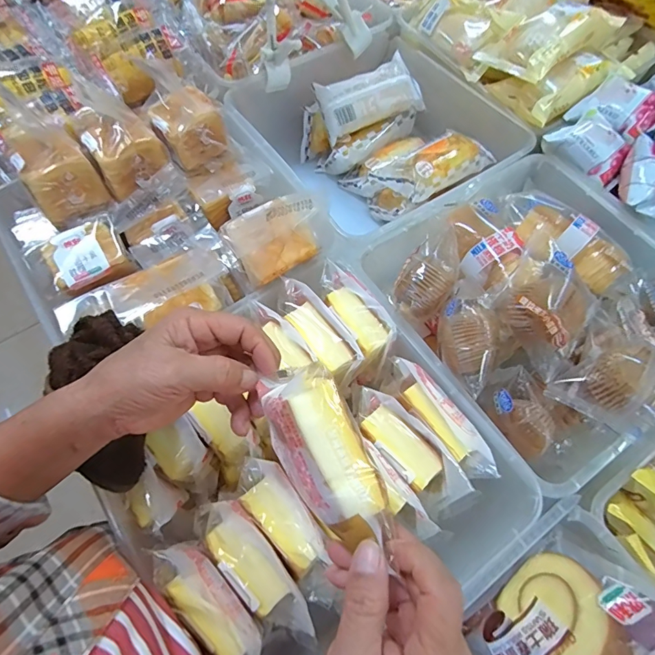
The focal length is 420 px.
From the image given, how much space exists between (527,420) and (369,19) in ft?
1.754

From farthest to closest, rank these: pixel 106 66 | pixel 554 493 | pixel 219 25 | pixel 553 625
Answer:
pixel 219 25 > pixel 106 66 > pixel 554 493 > pixel 553 625

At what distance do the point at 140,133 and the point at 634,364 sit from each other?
50.3 cm

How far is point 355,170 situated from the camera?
0.603 meters

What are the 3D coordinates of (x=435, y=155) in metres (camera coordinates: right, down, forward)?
(0.132, -0.211, 0.516)

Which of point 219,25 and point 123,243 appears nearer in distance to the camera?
point 123,243

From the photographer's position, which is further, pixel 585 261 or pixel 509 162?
pixel 509 162

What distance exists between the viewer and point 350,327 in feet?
1.271

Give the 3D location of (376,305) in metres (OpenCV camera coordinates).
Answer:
(0.045, -0.020, 0.389)

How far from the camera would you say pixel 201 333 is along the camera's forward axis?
0.260 meters

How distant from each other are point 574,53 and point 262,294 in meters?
0.439

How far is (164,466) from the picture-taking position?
0.339 m

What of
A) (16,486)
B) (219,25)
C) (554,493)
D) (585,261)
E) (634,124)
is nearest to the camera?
(16,486)

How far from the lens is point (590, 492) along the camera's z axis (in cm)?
33.9

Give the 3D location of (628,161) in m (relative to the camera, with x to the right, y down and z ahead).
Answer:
(0.311, -0.172, 0.435)

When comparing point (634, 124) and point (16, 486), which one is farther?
point (634, 124)

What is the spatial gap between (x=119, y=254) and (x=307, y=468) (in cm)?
33.2

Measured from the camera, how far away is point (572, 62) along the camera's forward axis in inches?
18.27

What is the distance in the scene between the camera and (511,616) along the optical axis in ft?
1.017

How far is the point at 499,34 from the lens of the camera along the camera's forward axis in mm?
481

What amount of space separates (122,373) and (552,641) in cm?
32.5

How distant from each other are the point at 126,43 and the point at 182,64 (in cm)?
6.2

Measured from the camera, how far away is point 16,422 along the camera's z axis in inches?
9.67
